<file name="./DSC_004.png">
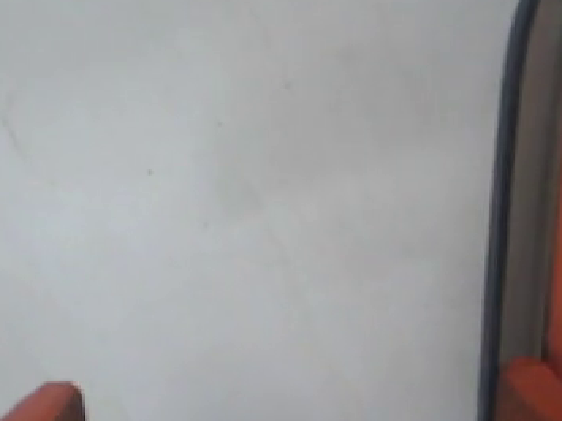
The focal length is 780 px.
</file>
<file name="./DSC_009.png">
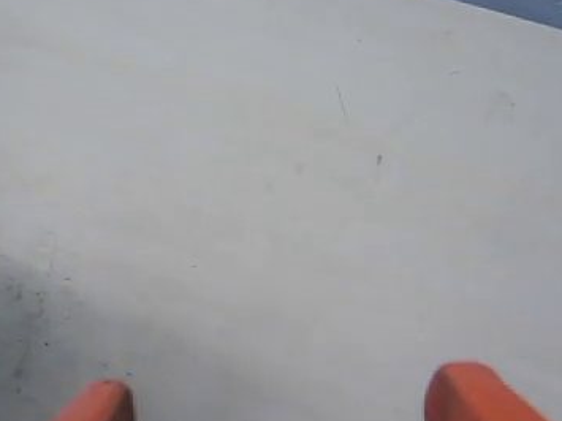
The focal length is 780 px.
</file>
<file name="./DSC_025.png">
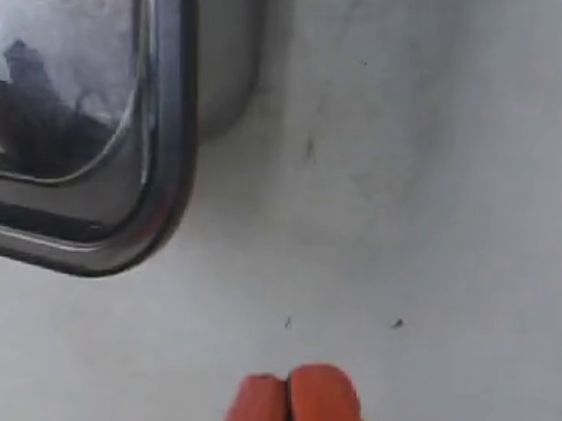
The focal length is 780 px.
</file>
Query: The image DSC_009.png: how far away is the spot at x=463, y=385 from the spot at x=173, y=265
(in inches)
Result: 16
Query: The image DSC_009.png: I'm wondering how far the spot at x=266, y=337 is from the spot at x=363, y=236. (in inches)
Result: 4
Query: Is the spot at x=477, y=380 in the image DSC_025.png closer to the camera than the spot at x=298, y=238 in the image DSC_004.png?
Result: No.
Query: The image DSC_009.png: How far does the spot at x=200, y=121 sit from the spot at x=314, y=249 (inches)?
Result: 5
